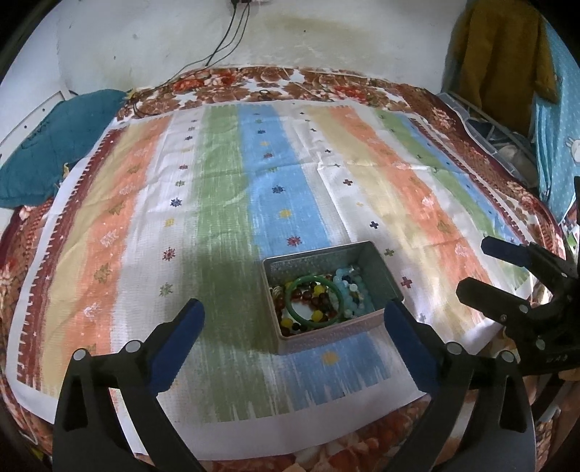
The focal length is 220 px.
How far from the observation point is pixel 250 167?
1.424ft

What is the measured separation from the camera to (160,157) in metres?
0.43

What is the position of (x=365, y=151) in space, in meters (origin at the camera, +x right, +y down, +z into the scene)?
(0.185, -0.228, 0.521)

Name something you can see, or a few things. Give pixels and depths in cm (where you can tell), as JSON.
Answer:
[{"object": "striped cloth", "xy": [224, 188], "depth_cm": 39.1}, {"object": "tin", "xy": [331, 291], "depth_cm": 28.3}, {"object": "green bangle", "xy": [314, 298]}]

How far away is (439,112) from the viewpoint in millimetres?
848

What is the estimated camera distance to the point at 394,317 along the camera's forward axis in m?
0.10

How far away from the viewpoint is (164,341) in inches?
2.79

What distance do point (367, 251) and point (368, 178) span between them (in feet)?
0.76

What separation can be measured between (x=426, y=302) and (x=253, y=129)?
54.7 centimetres

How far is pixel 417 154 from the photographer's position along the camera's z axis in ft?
1.91

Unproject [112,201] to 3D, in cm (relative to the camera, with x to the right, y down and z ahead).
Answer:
(-37.0, -7.8, 33.7)

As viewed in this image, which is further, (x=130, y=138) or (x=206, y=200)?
(x=130, y=138)

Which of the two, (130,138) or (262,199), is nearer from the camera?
(262,199)

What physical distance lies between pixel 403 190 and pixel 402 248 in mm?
176

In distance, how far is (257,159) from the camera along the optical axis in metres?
0.45

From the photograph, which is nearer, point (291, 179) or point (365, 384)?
point (365, 384)

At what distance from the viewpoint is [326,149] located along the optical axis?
500mm

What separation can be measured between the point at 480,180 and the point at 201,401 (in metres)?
0.95
